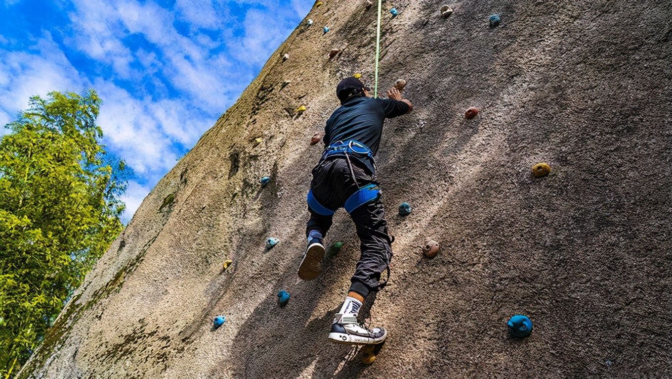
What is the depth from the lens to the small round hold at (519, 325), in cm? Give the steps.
Opposite edges: (507, 326), (532, 326)
Physical span parallel to the image plane ≈ 13.5 cm
Apparent span = 532 - 507 = 25 px
Focal length ≈ 440 px
Distance = focal length · physical span / apparent span = 440 · 13.5 / 25 = 237.6 cm
